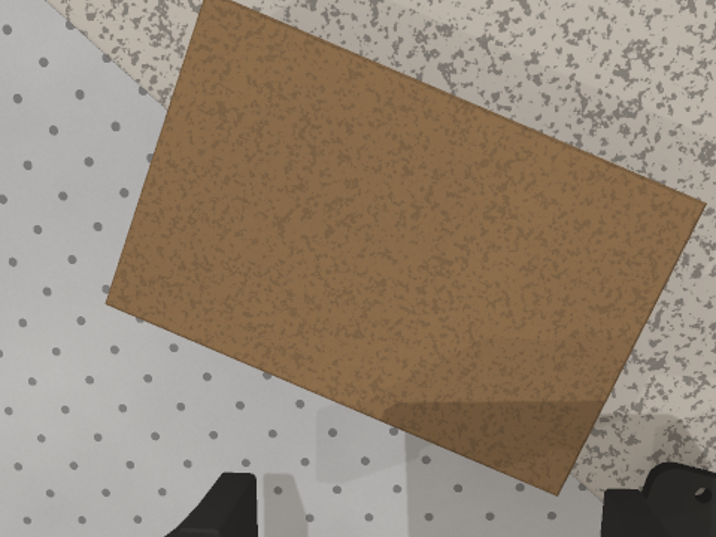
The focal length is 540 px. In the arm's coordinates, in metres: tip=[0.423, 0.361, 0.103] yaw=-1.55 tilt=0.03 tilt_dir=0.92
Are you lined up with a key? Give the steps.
Key: at (700, 515)
Spot straight below the gripper: (430, 480)
Gap right in the image ≈ 0.066 m
Gap up in the image ≈ -0.003 m
Image right, in the arm's axes = (cos(yaw), sin(yaw)) = (cos(-1.55), sin(-1.55)) = (0.021, -1.000)
Image up, in the arm's axes = (-sin(yaw), cos(yaw)) = (1.000, 0.021)
Move = gap right × image right + gap up × image up = 0.066 × (0.021, -1.000) + (-0.003) × (1.000, 0.021) = (-0.002, -0.066) m
New position = tip + move = (0.423, 0.361) + (-0.002, -0.066) = (0.421, 0.295) m
Distance to move = √((-0.002)² + (-0.066)²) = 0.066 m
Lined up (within 0.02 m)? 0.066 ≥ 0.02, so no
